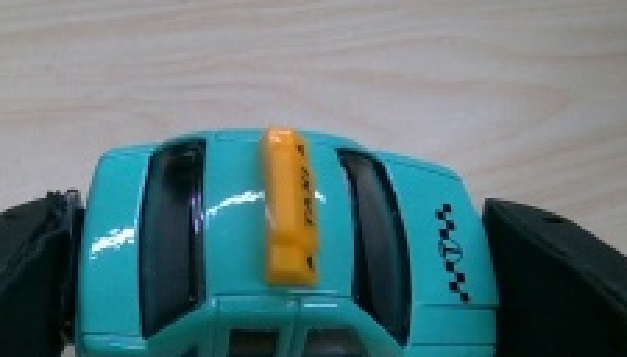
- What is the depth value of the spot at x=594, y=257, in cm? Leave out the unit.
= 8.1
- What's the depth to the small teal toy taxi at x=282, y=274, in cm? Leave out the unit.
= 7.0
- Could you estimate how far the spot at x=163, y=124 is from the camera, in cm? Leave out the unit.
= 16.2
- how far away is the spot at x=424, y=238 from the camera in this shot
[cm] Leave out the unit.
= 8.4
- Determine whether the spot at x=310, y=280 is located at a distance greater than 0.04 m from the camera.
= yes
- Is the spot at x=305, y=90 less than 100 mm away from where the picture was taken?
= no
